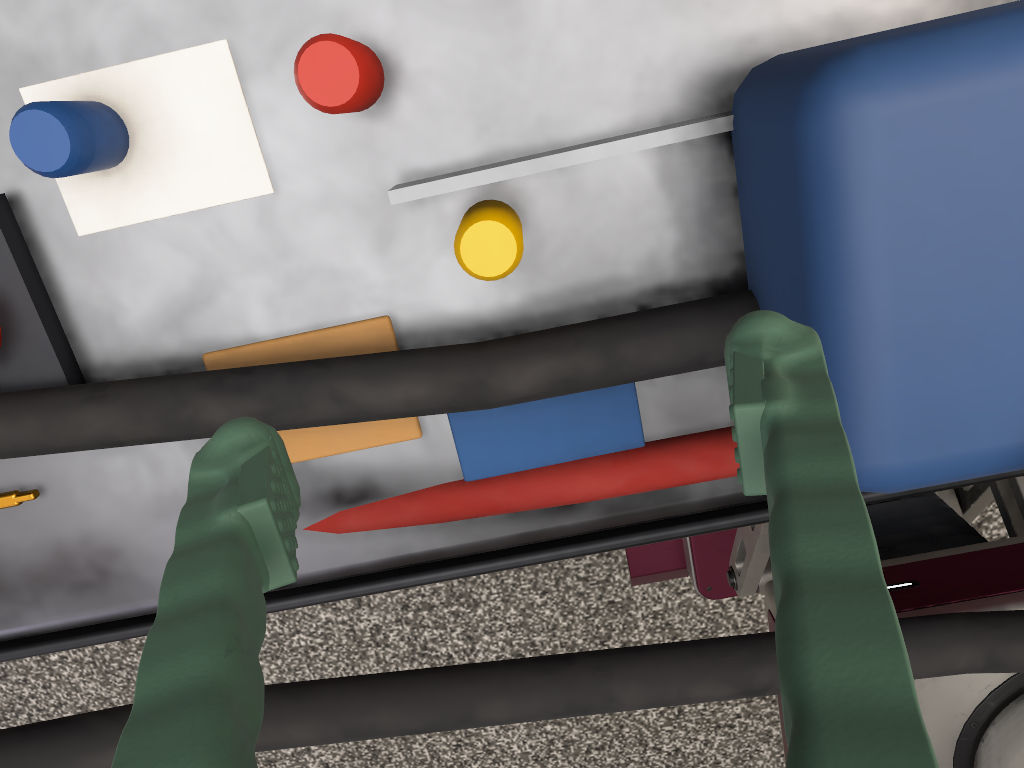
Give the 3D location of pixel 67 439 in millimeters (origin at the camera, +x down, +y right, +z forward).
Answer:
(35, -279, 488)

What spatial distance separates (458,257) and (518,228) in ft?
0.124

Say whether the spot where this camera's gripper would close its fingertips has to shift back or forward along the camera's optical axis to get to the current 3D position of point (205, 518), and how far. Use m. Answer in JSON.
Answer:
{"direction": "back", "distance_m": 0.036}

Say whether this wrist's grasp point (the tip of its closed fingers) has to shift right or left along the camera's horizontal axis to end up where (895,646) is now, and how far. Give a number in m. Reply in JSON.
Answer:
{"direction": "right", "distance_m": 0.039}

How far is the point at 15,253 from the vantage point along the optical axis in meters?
0.483

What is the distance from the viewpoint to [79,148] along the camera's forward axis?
42.0 centimetres

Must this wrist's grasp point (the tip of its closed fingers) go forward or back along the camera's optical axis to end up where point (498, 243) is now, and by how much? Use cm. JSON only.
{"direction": "forward", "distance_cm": 26.2}

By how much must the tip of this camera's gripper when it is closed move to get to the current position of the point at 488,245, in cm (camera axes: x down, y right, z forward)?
(-8.4, -1.2, 26.2)

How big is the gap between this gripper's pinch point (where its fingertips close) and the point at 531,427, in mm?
362

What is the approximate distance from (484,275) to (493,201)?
0.062 metres

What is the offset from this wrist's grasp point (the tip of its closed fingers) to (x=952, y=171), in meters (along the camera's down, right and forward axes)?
(-0.096, 0.186, 0.152)

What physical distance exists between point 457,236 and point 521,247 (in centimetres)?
3.7

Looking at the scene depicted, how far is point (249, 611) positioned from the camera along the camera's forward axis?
119 millimetres

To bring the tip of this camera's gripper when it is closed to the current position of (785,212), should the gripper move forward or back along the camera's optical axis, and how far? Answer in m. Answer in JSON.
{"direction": "forward", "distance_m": 0.203}

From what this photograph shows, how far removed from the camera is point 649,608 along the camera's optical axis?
1608 mm

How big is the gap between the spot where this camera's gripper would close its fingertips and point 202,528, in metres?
0.068

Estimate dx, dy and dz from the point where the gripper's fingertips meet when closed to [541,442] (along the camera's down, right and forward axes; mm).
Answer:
(34, 22, 365)

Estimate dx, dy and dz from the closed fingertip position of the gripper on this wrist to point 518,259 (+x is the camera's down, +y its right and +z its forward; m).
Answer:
(-0.078, 0.005, 0.270)

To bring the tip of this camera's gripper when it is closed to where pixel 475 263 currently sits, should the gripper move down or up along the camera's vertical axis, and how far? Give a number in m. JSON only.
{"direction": "up", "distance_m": 0.075}

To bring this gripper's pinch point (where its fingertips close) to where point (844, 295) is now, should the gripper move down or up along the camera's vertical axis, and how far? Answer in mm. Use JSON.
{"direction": "up", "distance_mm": 47}
